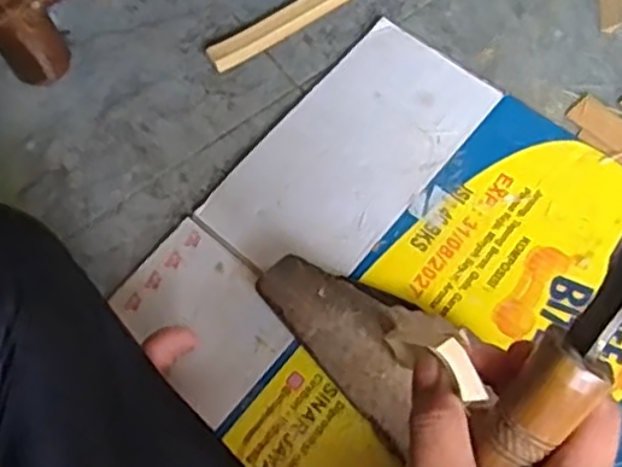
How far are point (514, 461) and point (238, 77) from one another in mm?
508

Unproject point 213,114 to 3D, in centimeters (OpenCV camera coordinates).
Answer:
(-9.3, -11.5, 72.3)

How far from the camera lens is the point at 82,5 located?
30.87 inches

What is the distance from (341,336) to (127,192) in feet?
0.801

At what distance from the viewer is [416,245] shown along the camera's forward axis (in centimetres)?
65.4

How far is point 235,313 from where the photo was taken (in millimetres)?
641

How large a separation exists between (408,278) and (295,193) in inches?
4.93

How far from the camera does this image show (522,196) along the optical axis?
66.5cm

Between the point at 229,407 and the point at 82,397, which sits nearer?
the point at 82,397

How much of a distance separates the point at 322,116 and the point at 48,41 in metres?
0.270

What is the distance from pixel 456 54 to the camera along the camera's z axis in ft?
2.402

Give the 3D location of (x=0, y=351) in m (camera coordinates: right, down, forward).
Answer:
(-0.170, 0.064, 0.421)

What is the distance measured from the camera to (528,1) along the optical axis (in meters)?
0.751

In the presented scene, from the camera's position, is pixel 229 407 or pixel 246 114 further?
pixel 246 114

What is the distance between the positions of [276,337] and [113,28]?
37.8 centimetres

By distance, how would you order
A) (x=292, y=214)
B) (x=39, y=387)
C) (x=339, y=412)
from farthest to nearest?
1. (x=292, y=214)
2. (x=339, y=412)
3. (x=39, y=387)

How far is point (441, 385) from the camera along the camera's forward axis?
331 mm

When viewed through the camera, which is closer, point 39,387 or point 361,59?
point 39,387

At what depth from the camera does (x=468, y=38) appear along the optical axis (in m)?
0.739

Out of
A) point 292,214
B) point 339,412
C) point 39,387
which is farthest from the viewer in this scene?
point 292,214

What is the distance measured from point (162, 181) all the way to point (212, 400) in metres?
0.206

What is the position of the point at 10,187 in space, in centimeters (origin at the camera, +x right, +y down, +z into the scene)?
(-28.0, -4.3, 70.6)

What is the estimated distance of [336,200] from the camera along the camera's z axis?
0.673 metres
